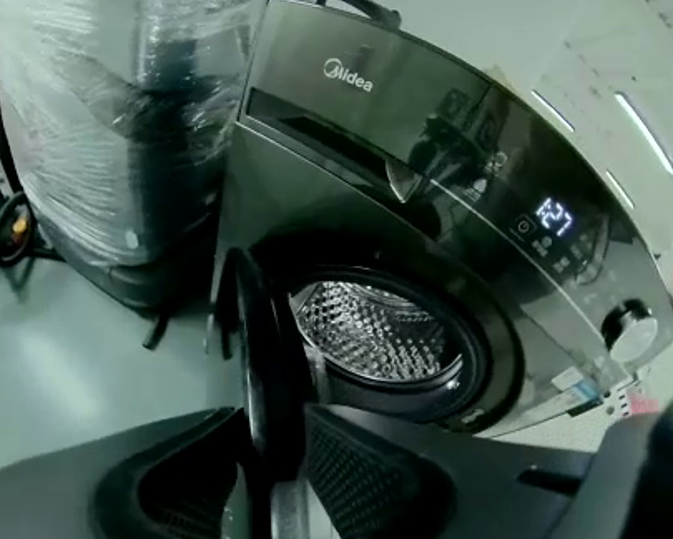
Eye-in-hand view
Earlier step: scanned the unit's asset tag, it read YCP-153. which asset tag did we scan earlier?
The asset tag scanned earlier was YCP-153.

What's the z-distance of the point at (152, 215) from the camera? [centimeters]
Close to 48.9 cm.

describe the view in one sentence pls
A wrist camera looks past dark gripper fingers at a dark Midea washing machine with its drum open, next to a bulky item wrapped in clear plastic.

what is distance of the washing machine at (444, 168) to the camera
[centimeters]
Depth: 20.8 cm.

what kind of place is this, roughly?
indoors, smooth pale floor, strip lights overhead

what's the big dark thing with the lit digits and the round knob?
It's a Midea front-loading washing machine.

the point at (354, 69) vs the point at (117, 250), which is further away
the point at (117, 250)

